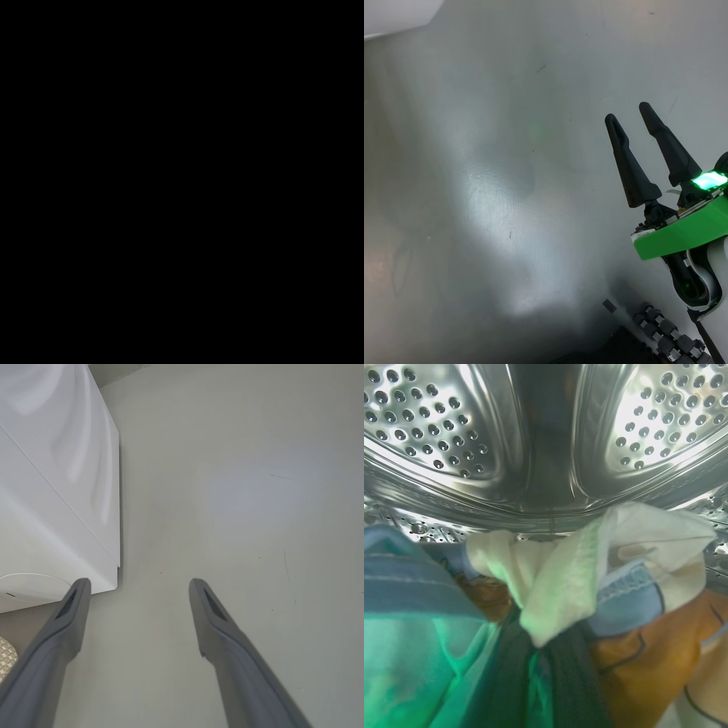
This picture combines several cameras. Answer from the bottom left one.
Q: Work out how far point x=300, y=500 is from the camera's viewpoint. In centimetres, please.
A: 40
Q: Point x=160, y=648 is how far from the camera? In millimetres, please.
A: 323
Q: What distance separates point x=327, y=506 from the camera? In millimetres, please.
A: 385
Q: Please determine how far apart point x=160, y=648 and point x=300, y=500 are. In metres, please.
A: 0.29
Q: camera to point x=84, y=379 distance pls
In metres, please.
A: 0.46
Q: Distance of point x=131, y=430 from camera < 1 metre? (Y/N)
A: Y
